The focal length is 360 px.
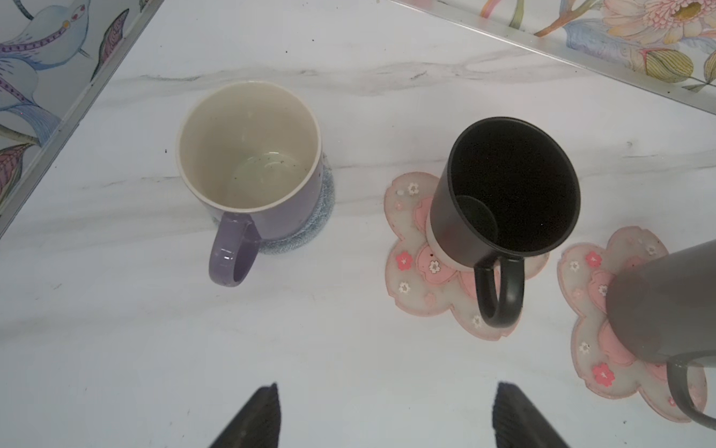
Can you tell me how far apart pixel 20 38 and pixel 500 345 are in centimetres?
46.2

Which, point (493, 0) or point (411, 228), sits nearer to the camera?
point (411, 228)

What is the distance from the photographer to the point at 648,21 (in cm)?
35.7

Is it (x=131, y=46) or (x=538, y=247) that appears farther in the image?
(x=131, y=46)

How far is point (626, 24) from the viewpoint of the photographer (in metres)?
0.37

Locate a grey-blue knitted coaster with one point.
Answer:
[319,218]

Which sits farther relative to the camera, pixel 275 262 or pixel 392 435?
pixel 275 262

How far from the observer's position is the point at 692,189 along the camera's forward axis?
340 millimetres

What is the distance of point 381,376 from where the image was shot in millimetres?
278

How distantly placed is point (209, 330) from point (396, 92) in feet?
0.84

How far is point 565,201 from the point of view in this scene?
0.732ft

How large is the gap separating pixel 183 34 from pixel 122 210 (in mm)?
172

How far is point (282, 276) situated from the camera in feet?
0.97

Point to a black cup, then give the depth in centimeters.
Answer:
[508, 190], 27.5 centimeters

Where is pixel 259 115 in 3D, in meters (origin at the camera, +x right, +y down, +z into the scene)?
(-0.070, -0.075, 0.266)

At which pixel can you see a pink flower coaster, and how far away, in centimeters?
[409,251], 30.7 centimeters

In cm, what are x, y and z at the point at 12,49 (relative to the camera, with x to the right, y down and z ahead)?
(-28.2, -13.6, 31.6)

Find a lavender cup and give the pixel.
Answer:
[250, 151]

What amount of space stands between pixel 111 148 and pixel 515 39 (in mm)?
419

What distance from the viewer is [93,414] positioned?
10.38 inches

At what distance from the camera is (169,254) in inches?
11.68
